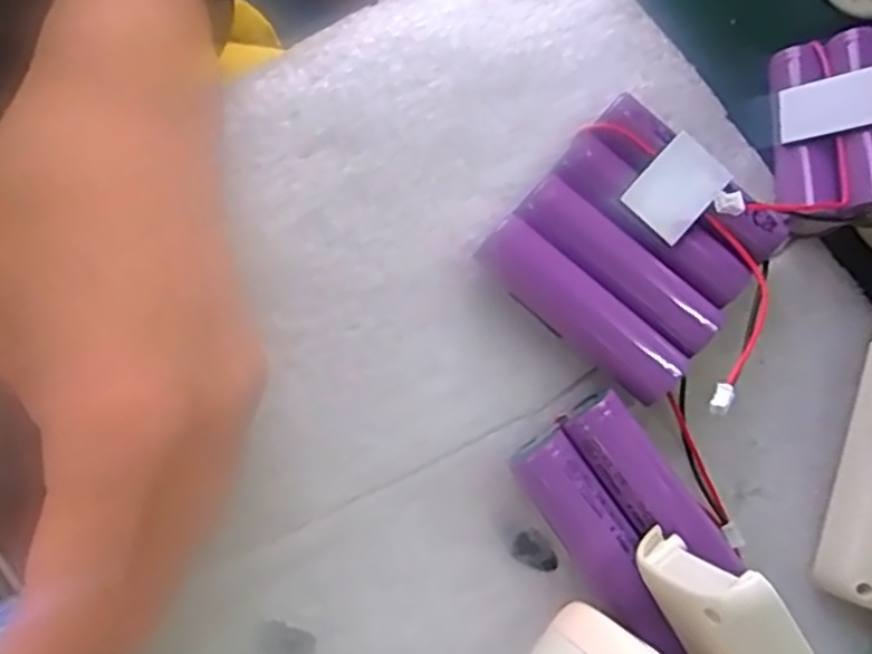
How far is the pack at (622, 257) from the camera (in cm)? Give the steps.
Endpoints: (542, 179), (718, 329)
Physical span ~ 6.9 cm
Span in pixels = sqrt((718 - 542)**2 + (329 - 179)**2) = 231 px
Focal length ~ 770 px
Distance = focal length * physical span / span in pixels = 770 * 6.9 / 231 = 23.0 cm
